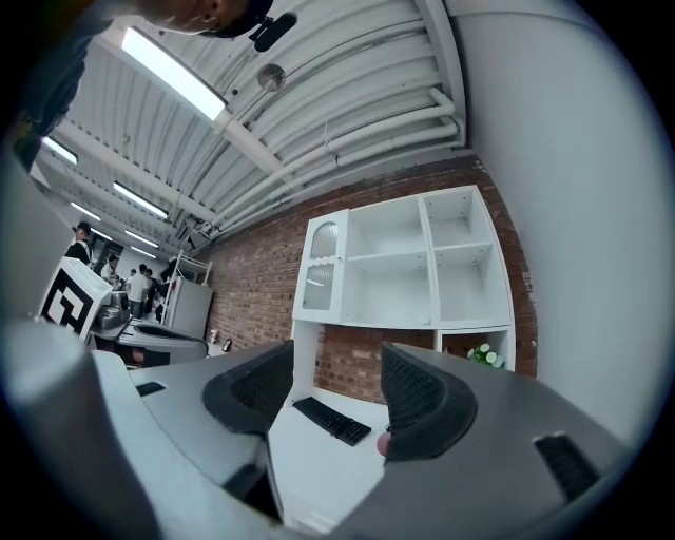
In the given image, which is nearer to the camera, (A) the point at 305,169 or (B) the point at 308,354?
(B) the point at 308,354

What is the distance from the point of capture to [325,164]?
1.299 metres

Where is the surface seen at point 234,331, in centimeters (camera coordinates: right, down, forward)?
(-120.5, 75.3, 161.0)

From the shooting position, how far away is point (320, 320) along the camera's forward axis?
0.754 meters

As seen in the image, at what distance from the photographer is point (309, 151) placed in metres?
1.487

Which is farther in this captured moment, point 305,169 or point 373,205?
point 305,169

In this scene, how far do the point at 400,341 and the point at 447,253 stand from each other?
53.6 cm

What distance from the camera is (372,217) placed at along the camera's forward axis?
94.2cm

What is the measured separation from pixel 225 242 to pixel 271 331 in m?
2.407

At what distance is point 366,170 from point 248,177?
5.323ft

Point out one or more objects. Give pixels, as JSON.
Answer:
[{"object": "black keyboard", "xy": [332, 420]}]

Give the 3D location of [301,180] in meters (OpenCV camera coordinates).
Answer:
(-0.360, -0.861, 1.449)

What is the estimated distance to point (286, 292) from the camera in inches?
54.79

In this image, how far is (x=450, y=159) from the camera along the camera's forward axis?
102.8 cm

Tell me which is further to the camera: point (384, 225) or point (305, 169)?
point (305, 169)

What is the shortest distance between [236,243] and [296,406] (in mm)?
2524

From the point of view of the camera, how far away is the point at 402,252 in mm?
688

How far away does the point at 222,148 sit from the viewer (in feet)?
4.619
